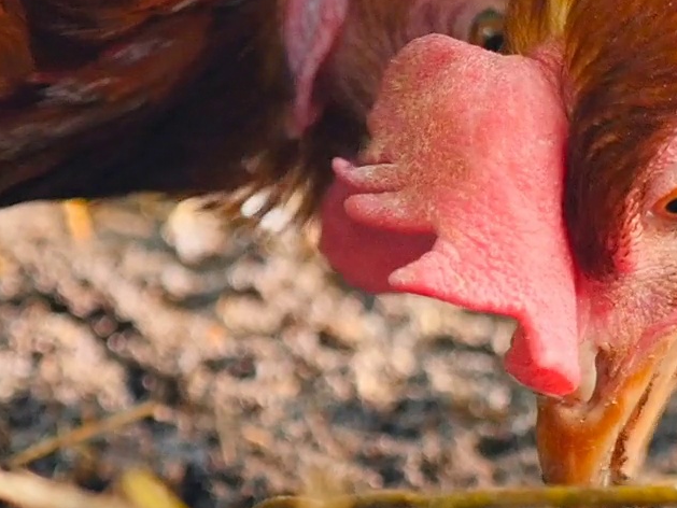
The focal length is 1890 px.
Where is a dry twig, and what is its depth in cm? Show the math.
Pixel: (83, 434)
Edge pixels: (6, 465), (158, 404)
Size in the image = √((158 - 6)² + (465 - 404)²) = 164 px
Real size ≈ 2.7 cm
Distance from the camera = focal length · real size / size in the image = 1890 · 2.7 / 164 = 31.1 cm
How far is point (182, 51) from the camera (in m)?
0.282
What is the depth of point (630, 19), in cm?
23.5
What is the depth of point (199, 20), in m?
0.282
